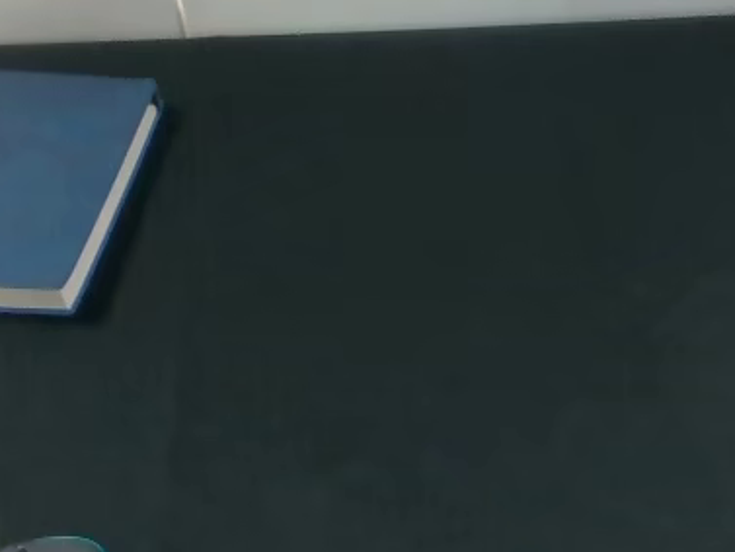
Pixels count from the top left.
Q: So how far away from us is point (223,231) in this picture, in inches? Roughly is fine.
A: Roughly 21 inches
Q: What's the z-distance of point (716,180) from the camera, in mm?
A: Roughly 547 millimetres
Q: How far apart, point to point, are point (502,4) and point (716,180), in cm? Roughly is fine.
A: Roughly 17 centimetres
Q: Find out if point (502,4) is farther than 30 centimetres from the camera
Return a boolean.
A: True
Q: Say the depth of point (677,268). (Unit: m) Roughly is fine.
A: Roughly 0.51 metres
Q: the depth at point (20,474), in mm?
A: Roughly 448 millimetres
